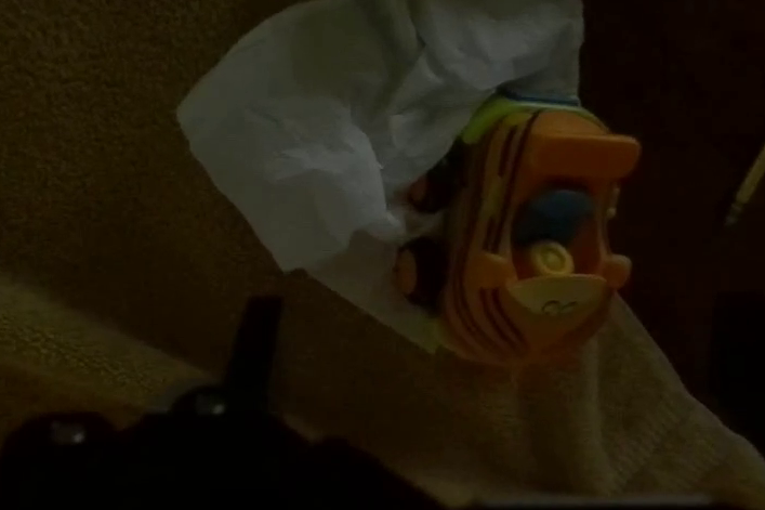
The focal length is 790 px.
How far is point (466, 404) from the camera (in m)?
0.396
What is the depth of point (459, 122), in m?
0.325
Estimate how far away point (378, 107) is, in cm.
32.3
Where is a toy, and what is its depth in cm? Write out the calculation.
Position in the image: (518, 278)
Edge pixels: (496, 364), (541, 101)
Size in the image = √((541 - 496)² + (364 - 101)²) = 267 px
Physical size ≈ 11.2 cm
Depth = focal length × physical size / size in the image = 790 × 11.2 / 267 = 33.1 cm
